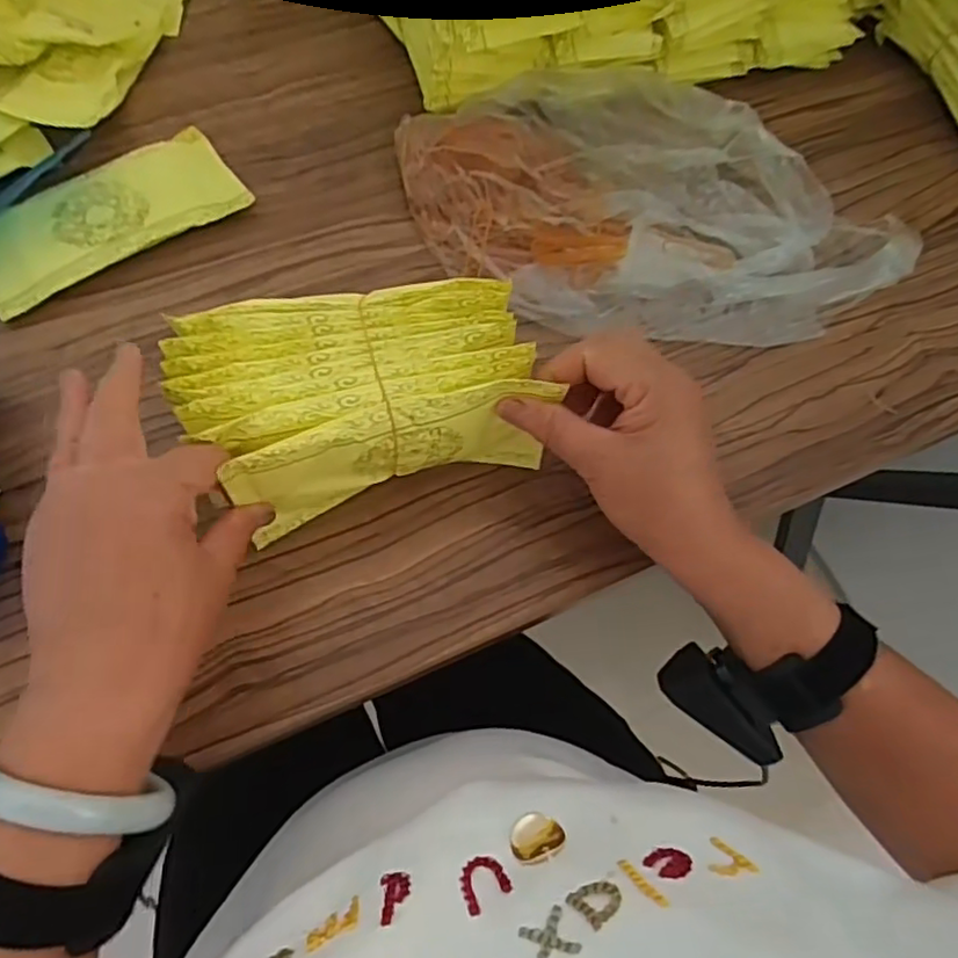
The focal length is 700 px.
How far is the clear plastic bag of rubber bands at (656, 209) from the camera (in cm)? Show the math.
Edge pixels: (407, 205), (918, 235)
True size ≈ 34.3 cm
Size in pixels = √((918 − 407)² + (235 − 205)²) = 512 px
Distance from the camera = focal length × true size ÷ size in pixels = 700 × 34.3 ÷ 512 = 46.9 cm
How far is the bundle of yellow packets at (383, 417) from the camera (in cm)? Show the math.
Edge pixels: (191, 439), (530, 342)
True size ≈ 19.0 cm
Size in pixels = √((530 − 191)² + (439 − 342)²) = 353 px
Distance from the camera = focal length × true size ÷ size in pixels = 700 × 19.0 ÷ 353 = 37.7 cm
